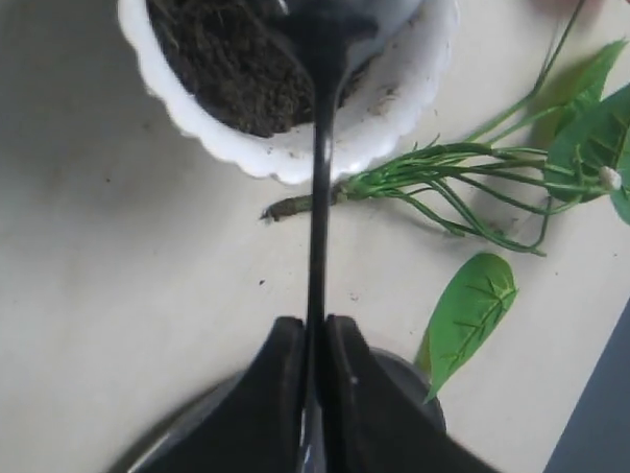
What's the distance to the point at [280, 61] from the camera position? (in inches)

7.8 in

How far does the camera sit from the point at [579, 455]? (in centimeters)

53.5 cm

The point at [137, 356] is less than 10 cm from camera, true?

no

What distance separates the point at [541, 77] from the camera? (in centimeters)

35.7 cm

